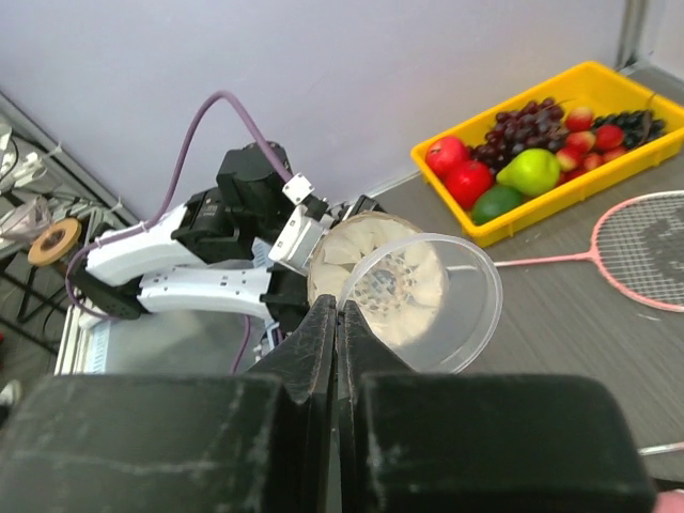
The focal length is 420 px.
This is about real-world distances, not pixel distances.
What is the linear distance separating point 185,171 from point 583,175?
2.177ft

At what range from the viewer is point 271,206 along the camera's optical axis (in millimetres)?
411

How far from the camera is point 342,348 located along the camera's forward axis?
0.097 meters

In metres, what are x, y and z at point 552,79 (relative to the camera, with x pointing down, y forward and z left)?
(-0.321, 0.755, -0.380)

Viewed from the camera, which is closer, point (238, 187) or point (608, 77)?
point (238, 187)

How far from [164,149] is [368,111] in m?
0.374

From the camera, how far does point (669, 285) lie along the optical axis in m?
0.534

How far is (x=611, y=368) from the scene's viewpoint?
1.658ft

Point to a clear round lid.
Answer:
(486, 299)

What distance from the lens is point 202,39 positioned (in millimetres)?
625

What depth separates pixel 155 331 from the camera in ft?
2.660

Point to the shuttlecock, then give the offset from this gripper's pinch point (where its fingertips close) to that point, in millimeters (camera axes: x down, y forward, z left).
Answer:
[342, 246], offset (-23, 63, -2)

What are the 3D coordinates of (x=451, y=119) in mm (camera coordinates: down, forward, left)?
(-277, 842, -218)

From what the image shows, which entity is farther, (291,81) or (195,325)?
(195,325)

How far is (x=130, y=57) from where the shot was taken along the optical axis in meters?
0.614

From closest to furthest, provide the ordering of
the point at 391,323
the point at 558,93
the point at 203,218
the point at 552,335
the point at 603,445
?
1. the point at 603,445
2. the point at 391,323
3. the point at 203,218
4. the point at 552,335
5. the point at 558,93

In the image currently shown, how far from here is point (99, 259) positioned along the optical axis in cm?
54.0

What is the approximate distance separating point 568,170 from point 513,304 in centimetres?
23.1

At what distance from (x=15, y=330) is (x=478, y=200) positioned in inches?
84.41
